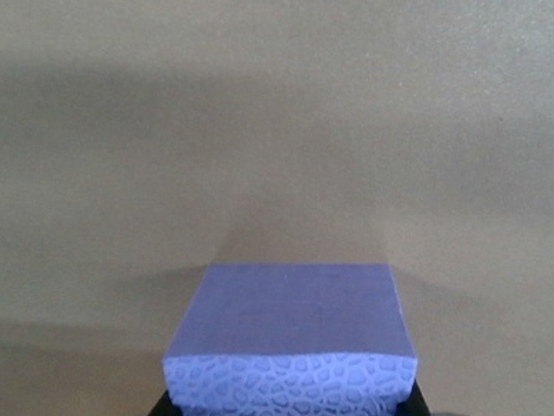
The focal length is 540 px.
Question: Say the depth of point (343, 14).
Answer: approx. 15.6 centimeters

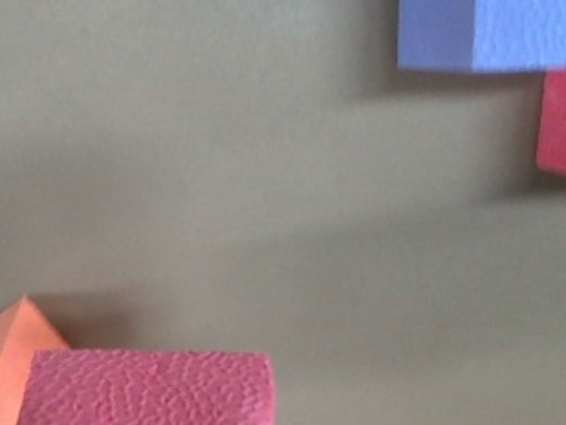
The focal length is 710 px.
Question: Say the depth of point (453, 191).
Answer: approx. 29.2 centimeters

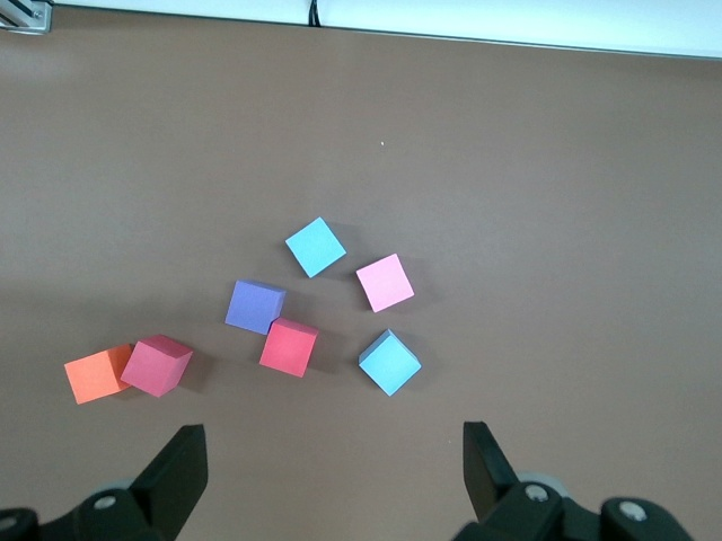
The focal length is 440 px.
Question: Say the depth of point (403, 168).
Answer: approx. 63.8 centimeters

